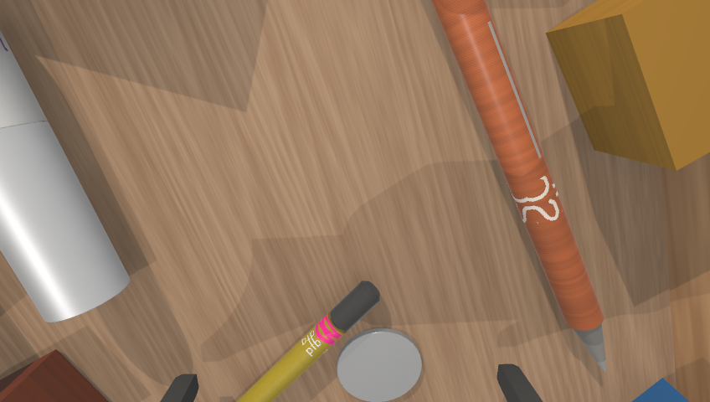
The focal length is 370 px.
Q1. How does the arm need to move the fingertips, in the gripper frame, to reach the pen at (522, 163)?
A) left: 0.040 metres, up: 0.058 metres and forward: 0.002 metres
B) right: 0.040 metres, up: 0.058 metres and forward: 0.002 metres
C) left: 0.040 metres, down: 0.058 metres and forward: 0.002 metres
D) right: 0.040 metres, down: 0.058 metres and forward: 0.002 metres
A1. B

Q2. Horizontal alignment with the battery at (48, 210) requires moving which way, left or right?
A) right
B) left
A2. B

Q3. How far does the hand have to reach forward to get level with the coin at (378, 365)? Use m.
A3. 0.007 metres

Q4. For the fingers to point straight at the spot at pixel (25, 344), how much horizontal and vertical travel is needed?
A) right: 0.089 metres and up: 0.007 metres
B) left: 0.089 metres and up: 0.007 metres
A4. B

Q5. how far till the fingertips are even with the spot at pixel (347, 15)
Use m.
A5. 0.011 metres

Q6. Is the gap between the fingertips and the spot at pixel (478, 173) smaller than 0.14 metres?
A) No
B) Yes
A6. B

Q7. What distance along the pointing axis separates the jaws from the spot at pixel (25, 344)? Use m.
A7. 0.007 metres

